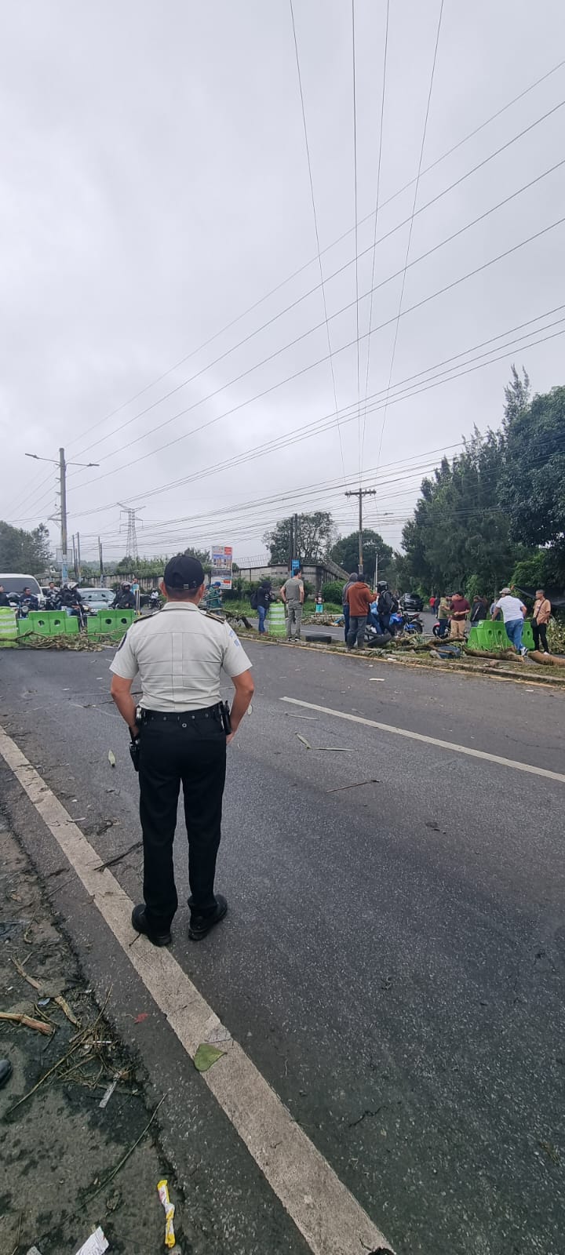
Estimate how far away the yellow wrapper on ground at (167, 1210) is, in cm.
149.0
